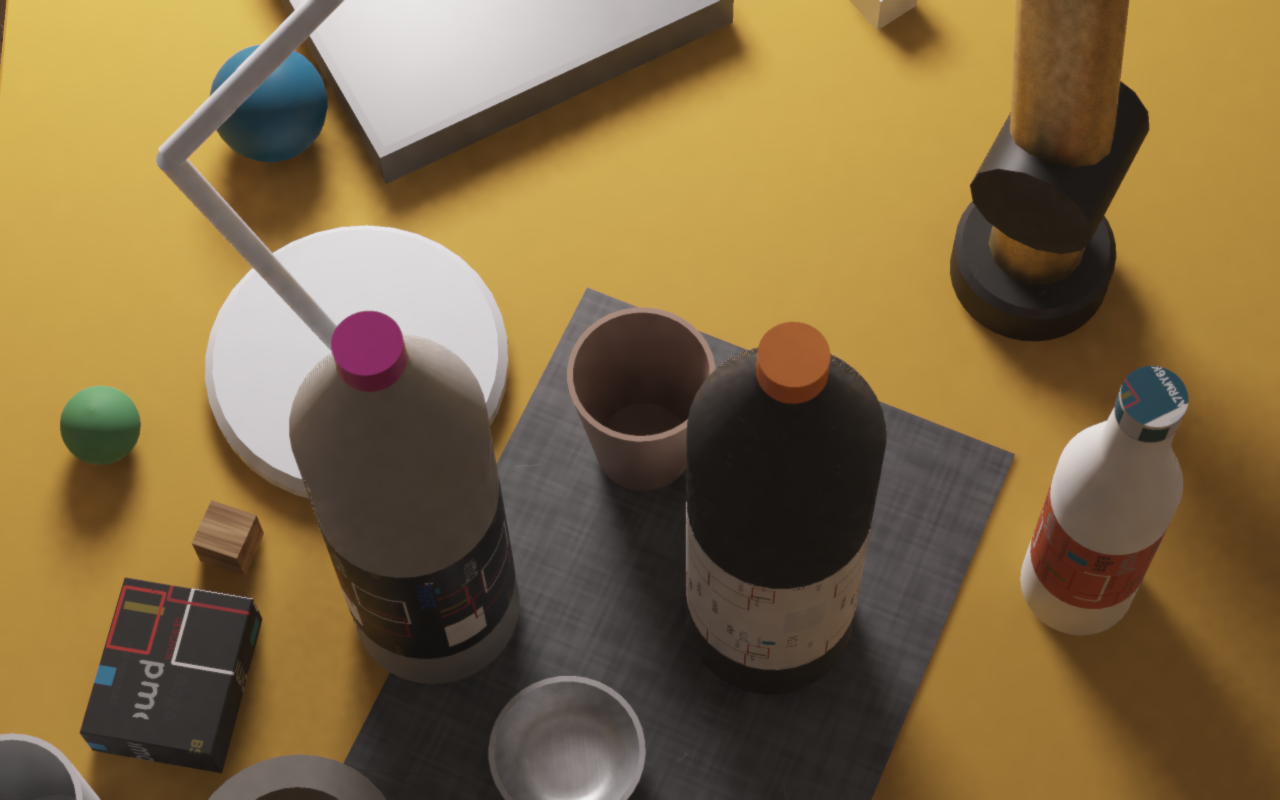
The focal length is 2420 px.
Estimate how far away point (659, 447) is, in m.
1.231
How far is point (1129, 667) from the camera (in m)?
1.259
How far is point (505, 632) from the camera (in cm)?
125.3
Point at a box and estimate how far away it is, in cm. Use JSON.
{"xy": [172, 675], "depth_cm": 123.2}
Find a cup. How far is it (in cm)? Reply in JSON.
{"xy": [638, 392], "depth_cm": 131.2}
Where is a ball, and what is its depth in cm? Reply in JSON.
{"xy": [100, 425], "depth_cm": 128.3}
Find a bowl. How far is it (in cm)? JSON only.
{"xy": [567, 743], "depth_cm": 124.1}
